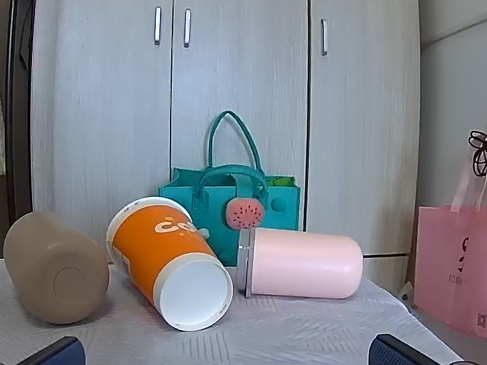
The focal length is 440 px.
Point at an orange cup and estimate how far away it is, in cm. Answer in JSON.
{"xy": [152, 237], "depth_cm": 35.2}
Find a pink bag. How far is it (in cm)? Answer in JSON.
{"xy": [464, 269], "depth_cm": 83.9}
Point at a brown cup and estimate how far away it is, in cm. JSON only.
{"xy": [57, 269], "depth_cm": 30.0}
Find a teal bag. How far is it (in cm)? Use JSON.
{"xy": [205, 192], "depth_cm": 88.0}
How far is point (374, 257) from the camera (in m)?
1.21
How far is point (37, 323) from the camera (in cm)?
31.8
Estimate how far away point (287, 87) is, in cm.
106.0
